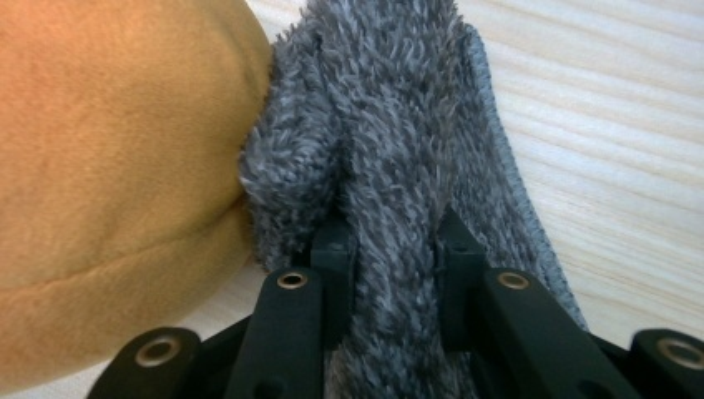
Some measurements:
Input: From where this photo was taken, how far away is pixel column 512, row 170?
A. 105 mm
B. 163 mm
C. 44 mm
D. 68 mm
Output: A
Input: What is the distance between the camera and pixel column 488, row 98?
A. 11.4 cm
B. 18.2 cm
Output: A
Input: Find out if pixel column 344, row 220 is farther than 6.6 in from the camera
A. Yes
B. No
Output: B
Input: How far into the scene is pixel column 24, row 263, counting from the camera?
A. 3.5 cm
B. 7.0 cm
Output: B
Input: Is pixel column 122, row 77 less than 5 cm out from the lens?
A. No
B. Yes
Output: A
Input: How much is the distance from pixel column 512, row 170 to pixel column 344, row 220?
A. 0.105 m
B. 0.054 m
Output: B
